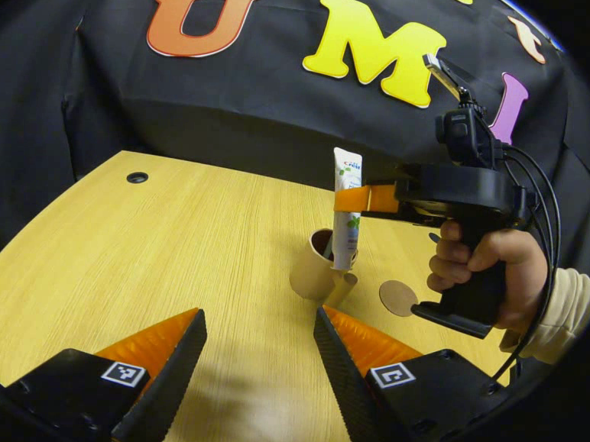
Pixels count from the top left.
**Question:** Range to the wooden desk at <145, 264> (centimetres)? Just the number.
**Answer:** 31.2

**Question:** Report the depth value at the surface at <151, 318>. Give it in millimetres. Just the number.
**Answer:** 248

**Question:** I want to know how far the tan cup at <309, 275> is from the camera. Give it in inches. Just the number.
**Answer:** 13.3

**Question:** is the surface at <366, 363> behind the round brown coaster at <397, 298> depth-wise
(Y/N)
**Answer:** N

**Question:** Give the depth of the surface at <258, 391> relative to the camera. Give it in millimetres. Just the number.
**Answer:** 217

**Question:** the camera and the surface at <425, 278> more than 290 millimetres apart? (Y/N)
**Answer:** Y

